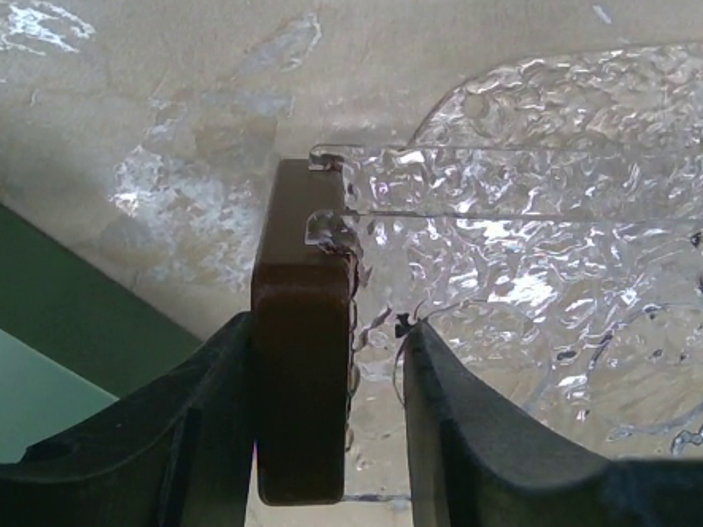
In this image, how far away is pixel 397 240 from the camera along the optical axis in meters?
0.136

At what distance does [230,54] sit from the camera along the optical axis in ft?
0.681

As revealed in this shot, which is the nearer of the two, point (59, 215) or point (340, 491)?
point (340, 491)

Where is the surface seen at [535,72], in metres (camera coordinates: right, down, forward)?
(0.069, -0.071, 0.225)

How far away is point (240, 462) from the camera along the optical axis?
0.115 m

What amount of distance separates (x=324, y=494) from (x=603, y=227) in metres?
0.092

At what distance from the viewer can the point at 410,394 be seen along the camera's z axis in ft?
0.394

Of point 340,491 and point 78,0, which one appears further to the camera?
point 78,0

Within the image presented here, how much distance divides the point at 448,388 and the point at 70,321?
0.146 metres

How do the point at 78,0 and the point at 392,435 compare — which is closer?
the point at 392,435

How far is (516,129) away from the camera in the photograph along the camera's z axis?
23.3 centimetres

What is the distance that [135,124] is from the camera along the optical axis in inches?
8.39

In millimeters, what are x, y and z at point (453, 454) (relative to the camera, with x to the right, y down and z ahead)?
(12, 23, 74)

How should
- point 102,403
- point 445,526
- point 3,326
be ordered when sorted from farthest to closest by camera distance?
point 102,403
point 3,326
point 445,526

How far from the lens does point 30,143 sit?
8.30 inches

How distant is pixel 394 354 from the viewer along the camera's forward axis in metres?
0.147

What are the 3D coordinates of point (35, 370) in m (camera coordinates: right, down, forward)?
(-0.123, 0.042, 0.247)

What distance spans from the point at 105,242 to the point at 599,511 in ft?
0.725

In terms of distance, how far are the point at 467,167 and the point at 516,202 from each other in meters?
0.020

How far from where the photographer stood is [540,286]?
0.152 metres

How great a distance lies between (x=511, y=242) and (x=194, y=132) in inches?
4.91

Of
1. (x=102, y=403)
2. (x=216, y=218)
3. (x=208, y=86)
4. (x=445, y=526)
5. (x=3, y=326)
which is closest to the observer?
(x=445, y=526)
